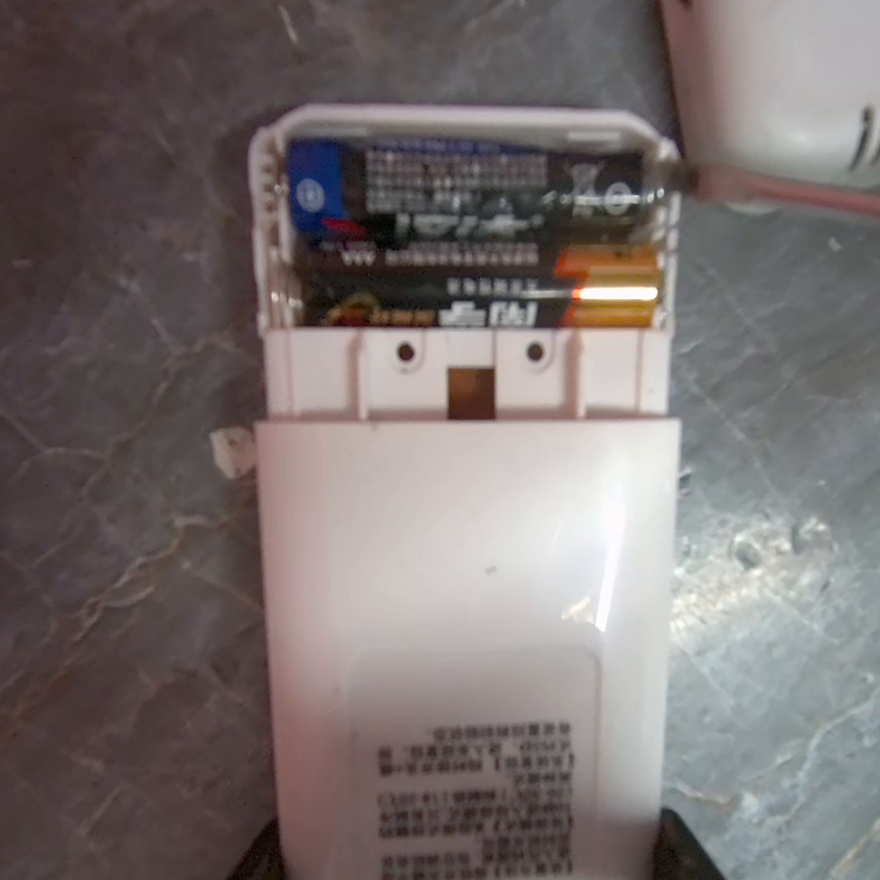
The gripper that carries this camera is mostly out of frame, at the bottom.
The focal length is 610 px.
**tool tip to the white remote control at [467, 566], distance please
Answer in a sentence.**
The white remote control at [467, 566] is located 4.8cm from the end effector's fingertips.

